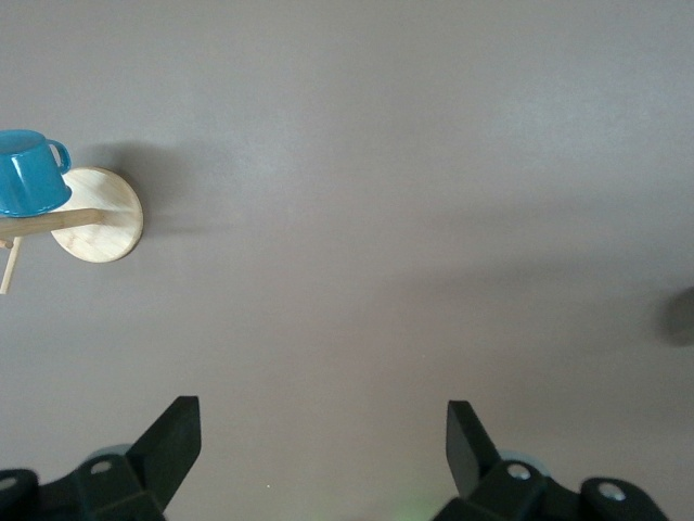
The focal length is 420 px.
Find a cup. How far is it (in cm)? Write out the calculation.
Pixel: (35, 189)
Endpoints: (35, 131), (35, 215)
Apparent span = 215 - 131 = 84 px
Physical span ≈ 8.8 cm
Distance from the camera = focal length · physical span / apparent span = 420 · 8.8 / 84 = 44.0 cm
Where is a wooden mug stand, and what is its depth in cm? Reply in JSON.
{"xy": [98, 227], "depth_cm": 57.4}
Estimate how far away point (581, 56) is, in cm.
53.0
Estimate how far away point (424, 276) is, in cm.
59.3
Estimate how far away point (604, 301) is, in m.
0.595
